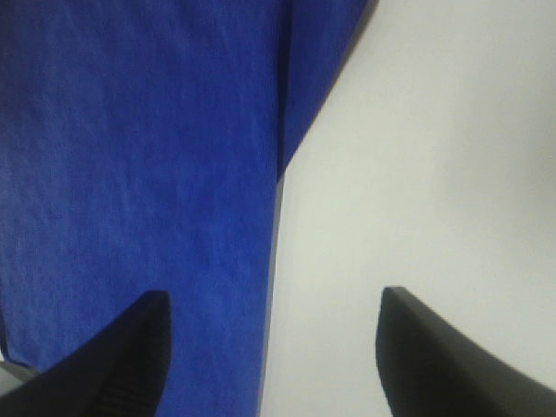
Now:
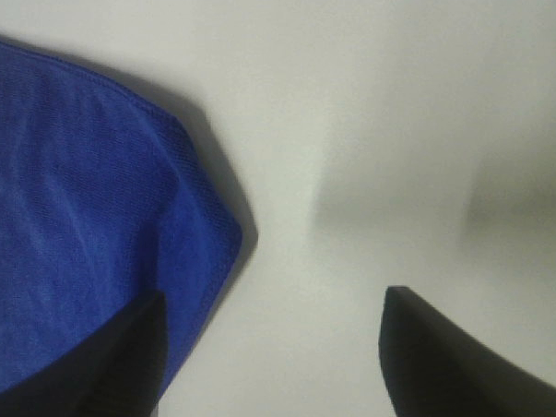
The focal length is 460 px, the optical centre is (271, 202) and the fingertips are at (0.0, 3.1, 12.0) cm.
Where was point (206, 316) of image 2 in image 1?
[338, 65]
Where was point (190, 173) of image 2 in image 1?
out of view
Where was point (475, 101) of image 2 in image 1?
out of view
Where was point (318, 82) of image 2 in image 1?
out of view
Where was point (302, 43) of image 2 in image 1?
out of view
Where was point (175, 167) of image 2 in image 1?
out of view
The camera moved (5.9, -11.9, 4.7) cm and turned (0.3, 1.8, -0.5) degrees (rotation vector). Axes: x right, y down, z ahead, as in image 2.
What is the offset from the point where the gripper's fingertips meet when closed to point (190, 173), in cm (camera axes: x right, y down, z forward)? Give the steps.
Same point in image 1: out of view, so can't triangulate
Depth ≈ 18.7 cm
Right of the camera = (x - centre x) × depth / focal length = (190 - 271) × 18.7 / 460 = -3.3 cm
Down from the camera = (y - centre y) × depth / focal length = (173 - 202) × 18.7 / 460 = -1.2 cm
Offset = (right, down, depth) - fingertips = (-3.3, -1.2, 18.7) - (0.0, 3.1, 12.0) = (-3.3, -4.3, 6.7) cm
Between the fingers? no
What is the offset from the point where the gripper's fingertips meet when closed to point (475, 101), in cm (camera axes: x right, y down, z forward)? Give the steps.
Same point in image 1: out of view, so can't triangulate
Depth ≈ 15.3 cm
Right of the camera = (x - centre x) × depth / focal length = (475 - 271) × 15.3 / 460 = 6.8 cm
Down from the camera = (y - centre y) × depth / focal length = (101 - 202) × 15.3 / 460 = -3.4 cm
Offset = (right, down, depth) - fingertips = (6.8, -3.4, 15.3) - (0.0, 3.1, 12.0) = (6.8, -6.5, 3.3) cm
Between the fingers? no
